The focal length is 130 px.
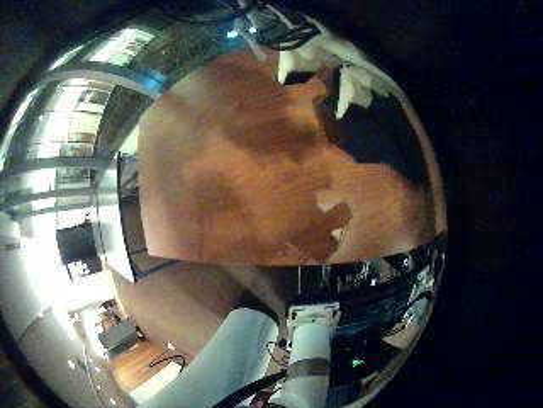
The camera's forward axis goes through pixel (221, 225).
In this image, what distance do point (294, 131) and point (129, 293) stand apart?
4545 mm

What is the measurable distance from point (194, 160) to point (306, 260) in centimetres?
31.8

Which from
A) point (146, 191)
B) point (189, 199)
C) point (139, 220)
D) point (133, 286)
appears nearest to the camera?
point (189, 199)

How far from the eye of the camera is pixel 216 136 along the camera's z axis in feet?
0.799

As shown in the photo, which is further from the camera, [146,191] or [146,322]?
[146,322]

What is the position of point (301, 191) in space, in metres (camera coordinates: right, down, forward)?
(0.133, -0.058, 0.185)

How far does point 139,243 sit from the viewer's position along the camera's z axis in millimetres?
2023

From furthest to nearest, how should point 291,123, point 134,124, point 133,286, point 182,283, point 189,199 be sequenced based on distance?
point 133,286 > point 182,283 > point 134,124 > point 189,199 > point 291,123

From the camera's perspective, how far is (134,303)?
2.956m

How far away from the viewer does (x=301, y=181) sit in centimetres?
18.3

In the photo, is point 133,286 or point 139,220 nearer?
point 139,220

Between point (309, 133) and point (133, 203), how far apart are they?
2.507 m

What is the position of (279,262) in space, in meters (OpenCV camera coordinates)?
(0.108, 0.068, 0.220)

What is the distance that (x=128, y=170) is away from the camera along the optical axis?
1.204 m

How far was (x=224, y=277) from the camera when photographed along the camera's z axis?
1.198 m

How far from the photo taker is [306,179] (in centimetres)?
17.8

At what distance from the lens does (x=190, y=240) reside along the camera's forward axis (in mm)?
318

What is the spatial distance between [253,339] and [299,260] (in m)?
0.912

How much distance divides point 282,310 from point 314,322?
948 millimetres

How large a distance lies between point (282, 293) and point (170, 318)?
2.167 metres

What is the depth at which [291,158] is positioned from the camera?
0.184 meters

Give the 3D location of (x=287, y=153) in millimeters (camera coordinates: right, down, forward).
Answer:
(115, -125, 185)
